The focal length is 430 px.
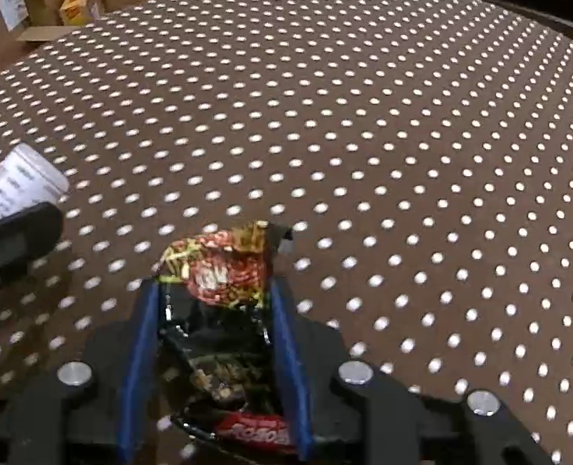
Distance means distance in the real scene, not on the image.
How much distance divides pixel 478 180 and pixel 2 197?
0.185 m

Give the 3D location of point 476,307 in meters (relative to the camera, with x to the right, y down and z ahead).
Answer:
(0.066, 0.027, 0.137)

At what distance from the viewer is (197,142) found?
7.11 inches

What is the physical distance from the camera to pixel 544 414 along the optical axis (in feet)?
0.375

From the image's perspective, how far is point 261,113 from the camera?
192 millimetres

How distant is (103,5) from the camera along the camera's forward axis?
3.533 feet

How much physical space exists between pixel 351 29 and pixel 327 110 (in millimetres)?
83

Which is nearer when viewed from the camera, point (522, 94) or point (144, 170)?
point (144, 170)

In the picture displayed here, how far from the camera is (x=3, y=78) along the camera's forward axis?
21.8cm

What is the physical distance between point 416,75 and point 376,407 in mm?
185

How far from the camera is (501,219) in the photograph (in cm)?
16.1

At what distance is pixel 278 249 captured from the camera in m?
0.136

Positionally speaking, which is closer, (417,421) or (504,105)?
(417,421)

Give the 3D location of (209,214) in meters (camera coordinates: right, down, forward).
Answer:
(-0.028, -0.007, 0.158)

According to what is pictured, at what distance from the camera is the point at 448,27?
0.245 meters

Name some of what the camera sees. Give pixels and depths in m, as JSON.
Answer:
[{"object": "crumpled wrapper", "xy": [224, 311], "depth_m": 0.119}]

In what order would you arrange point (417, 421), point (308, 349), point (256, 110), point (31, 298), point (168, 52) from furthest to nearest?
point (168, 52), point (256, 110), point (31, 298), point (308, 349), point (417, 421)

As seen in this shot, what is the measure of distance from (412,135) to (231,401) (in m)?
0.137
